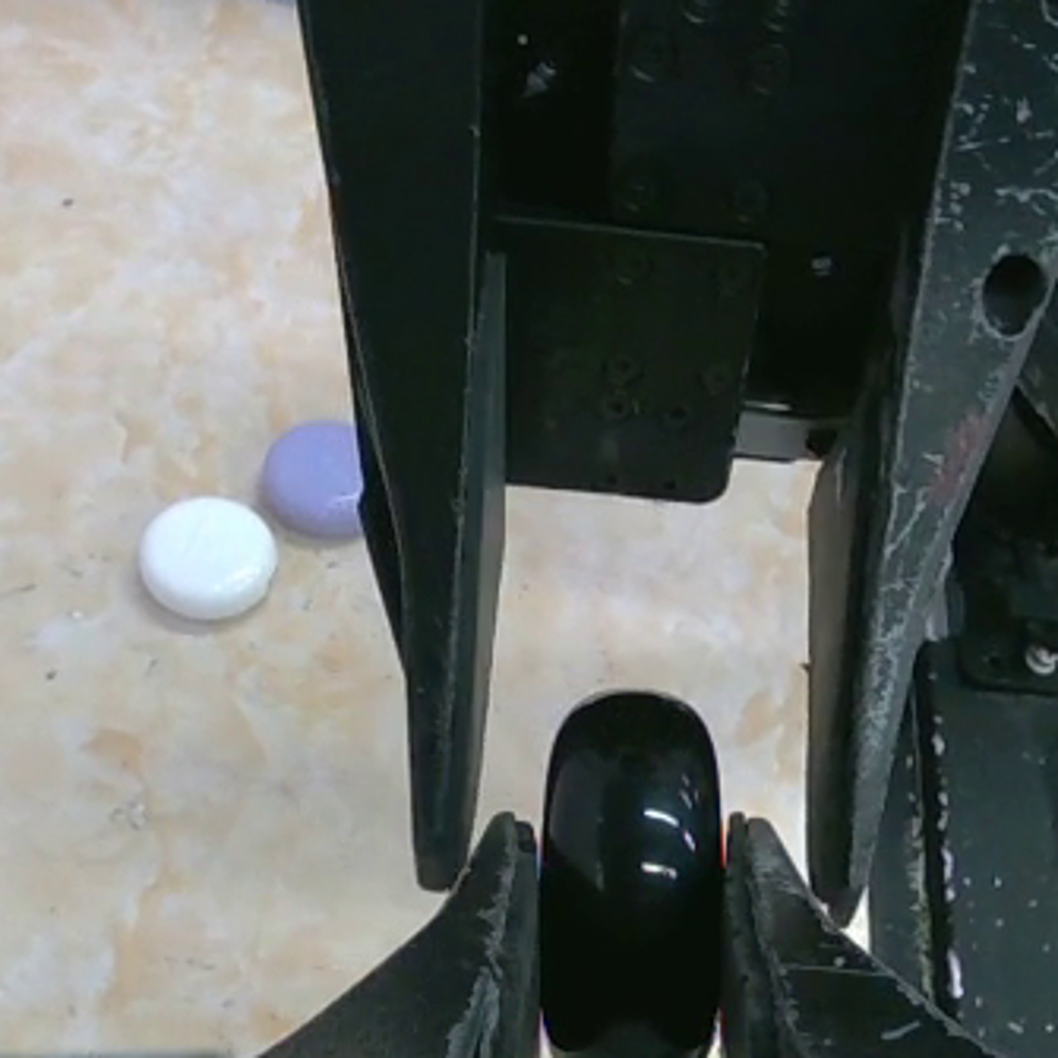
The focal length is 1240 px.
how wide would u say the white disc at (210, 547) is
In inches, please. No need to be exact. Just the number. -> 2
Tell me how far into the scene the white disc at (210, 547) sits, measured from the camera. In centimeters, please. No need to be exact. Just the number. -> 45
